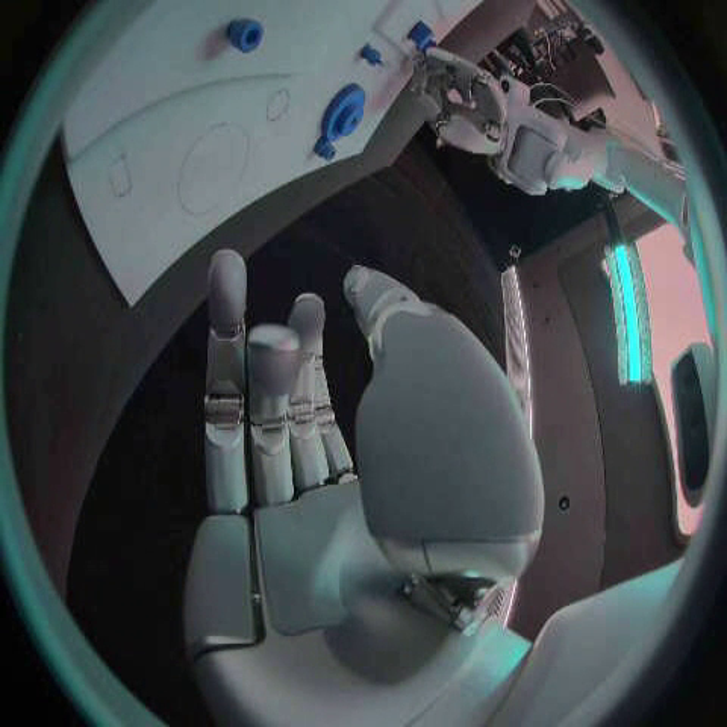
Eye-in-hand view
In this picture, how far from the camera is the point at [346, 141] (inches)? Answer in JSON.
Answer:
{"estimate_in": 9.2}
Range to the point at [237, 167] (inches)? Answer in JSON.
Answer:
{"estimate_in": 4.7}
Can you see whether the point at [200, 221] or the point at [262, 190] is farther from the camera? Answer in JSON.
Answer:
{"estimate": "point at [262, 190]"}
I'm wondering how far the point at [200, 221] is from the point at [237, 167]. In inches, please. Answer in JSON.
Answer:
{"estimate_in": 1.9}
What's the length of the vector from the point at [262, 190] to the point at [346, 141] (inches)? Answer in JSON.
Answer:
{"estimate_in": 6.0}
